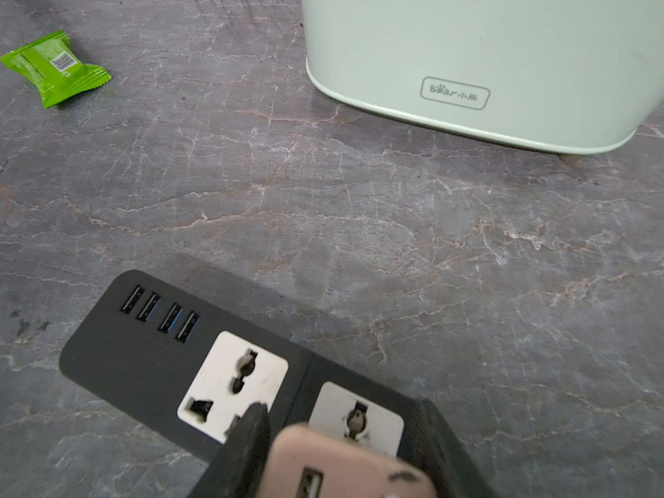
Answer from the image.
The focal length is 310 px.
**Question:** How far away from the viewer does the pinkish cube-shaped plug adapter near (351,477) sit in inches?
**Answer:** The camera is 2.9 inches from the pinkish cube-shaped plug adapter near (351,477).

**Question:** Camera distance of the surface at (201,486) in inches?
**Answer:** Approximately 2.6 inches.

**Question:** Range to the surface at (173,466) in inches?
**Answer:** Maybe 5.6 inches.

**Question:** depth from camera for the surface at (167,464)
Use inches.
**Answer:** Its depth is about 5.7 inches.

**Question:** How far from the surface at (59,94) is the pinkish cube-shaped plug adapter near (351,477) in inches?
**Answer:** Roughly 12.8 inches in a straight line.

